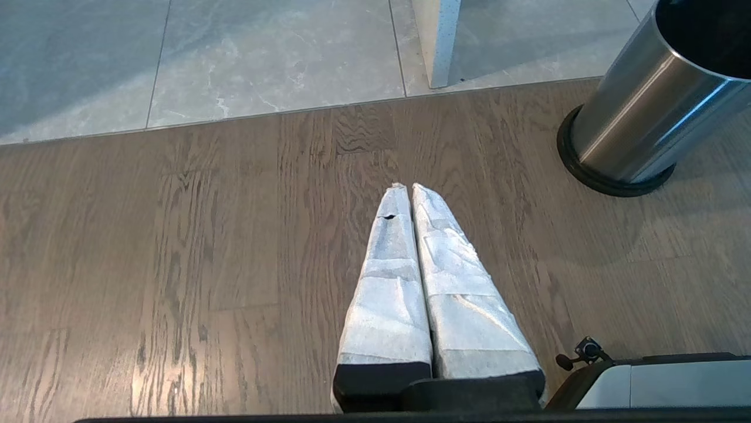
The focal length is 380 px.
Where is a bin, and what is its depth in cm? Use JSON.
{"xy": [673, 89], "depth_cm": 53.1}
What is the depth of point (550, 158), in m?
0.799
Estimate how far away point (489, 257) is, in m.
0.716
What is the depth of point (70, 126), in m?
0.897
